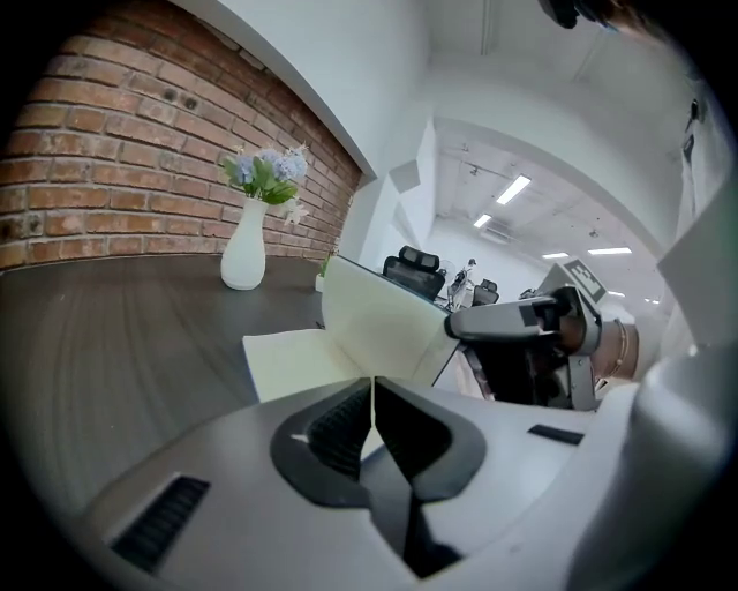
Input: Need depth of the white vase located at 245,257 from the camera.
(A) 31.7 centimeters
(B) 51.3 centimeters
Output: A
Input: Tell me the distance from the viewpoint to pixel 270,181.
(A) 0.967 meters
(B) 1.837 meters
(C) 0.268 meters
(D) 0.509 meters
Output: C
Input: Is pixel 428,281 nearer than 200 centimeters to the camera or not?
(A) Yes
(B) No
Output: A
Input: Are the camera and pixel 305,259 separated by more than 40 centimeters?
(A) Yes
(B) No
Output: A
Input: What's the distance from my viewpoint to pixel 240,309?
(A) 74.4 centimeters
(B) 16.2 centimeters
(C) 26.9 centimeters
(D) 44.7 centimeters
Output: C
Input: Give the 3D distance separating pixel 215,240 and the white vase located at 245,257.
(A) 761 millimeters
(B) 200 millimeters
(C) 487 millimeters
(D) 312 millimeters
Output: D
